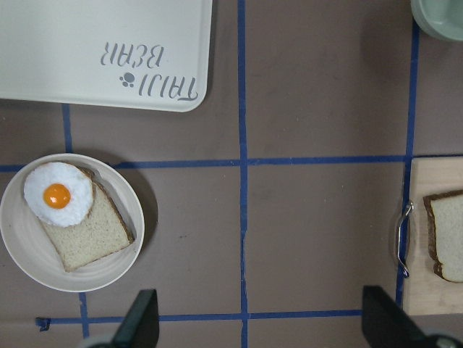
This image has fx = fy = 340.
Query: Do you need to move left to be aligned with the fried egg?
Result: yes
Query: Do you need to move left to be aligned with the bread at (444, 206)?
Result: no
